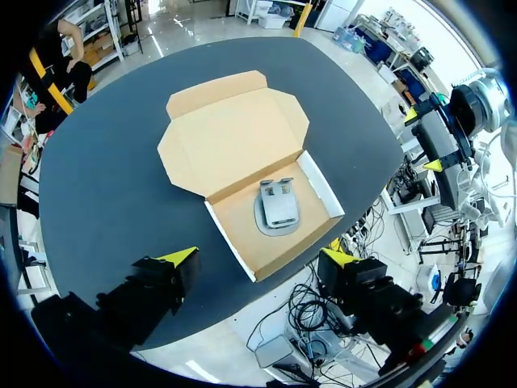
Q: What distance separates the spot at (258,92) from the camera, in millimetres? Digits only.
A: 282
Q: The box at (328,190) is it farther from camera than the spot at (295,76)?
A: Nope
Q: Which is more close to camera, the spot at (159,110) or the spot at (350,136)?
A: spot at (159,110)
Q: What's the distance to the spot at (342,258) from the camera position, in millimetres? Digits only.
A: 83
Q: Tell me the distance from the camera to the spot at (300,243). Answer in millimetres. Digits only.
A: 284
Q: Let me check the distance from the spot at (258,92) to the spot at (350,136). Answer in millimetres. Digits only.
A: 269
